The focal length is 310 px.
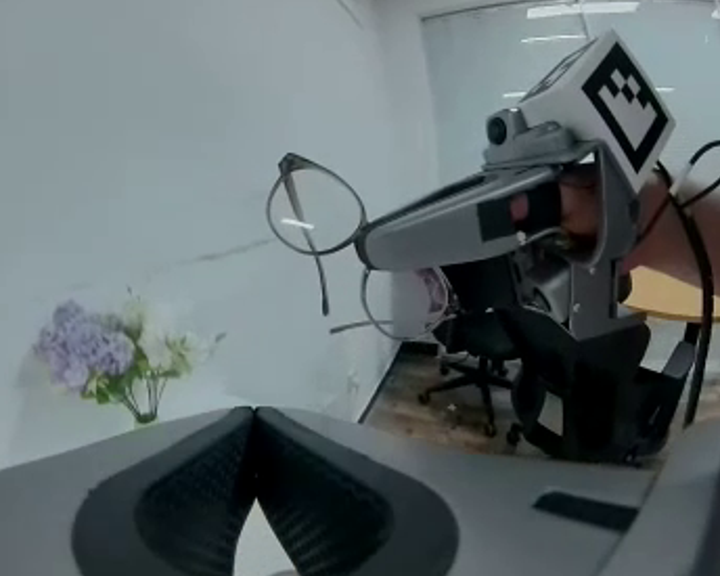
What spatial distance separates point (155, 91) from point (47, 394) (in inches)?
20.62

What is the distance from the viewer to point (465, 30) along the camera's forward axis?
1.58 m

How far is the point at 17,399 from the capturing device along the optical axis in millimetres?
243

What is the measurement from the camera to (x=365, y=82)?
1367 mm

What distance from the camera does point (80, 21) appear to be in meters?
0.24

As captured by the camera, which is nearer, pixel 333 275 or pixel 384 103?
pixel 333 275

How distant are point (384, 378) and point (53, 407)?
1739 millimetres

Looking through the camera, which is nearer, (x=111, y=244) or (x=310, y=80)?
(x=111, y=244)

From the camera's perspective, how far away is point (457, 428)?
182.7cm

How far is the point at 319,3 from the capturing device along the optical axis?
93.7 cm

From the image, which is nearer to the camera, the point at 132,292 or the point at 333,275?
the point at 132,292

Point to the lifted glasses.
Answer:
[310,212]

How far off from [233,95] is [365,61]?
1107 millimetres

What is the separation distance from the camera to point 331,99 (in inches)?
41.05

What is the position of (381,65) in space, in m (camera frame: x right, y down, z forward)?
(0.205, -1.307, 1.680)

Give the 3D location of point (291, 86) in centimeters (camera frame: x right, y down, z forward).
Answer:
(-16.8, -58.5, 79.9)

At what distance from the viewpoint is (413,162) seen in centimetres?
187.3

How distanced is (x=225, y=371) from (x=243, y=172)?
0.45m
